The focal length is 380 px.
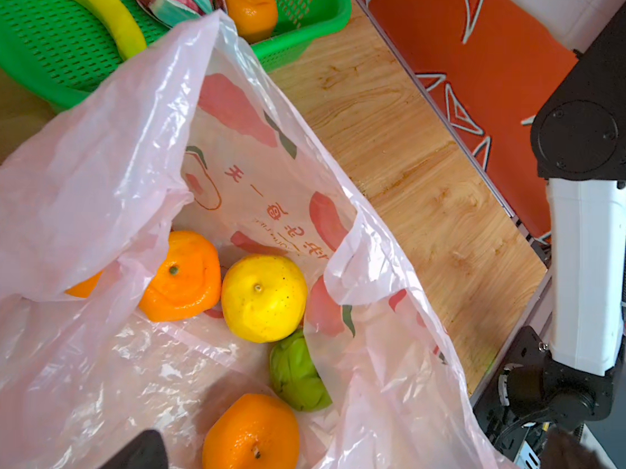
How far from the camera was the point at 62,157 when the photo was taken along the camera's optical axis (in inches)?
5.15

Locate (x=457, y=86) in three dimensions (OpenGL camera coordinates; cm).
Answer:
(26.2, 25.1, -66.1)

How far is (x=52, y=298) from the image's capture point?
0.137 meters

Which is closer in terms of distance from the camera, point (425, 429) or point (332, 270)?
point (332, 270)

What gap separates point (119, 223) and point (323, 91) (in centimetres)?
44.7

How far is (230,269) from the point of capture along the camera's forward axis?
13.43 inches

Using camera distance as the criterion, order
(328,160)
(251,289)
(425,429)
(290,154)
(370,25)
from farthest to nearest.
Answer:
(370,25) → (251,289) → (425,429) → (290,154) → (328,160)

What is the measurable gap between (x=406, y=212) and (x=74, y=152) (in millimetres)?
438

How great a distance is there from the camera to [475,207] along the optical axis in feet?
1.909

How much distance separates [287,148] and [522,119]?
0.561 meters

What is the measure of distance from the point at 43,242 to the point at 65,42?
365 millimetres

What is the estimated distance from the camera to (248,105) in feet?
0.600

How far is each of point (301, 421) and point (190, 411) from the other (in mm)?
95

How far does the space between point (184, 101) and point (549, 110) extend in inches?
10.56

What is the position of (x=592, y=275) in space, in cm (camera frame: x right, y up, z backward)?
(23.7, -3.3, -29.8)

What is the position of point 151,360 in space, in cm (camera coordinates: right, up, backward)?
(-13.5, -10.0, -33.1)

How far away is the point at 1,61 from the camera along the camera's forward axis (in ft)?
0.921

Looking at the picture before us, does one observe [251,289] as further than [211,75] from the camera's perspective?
Yes

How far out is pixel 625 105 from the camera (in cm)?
24.0

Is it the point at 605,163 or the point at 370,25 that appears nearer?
the point at 605,163

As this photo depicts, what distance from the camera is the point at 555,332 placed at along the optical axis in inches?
13.70

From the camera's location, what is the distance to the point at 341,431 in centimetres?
25.3

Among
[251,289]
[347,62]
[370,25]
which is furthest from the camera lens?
[370,25]
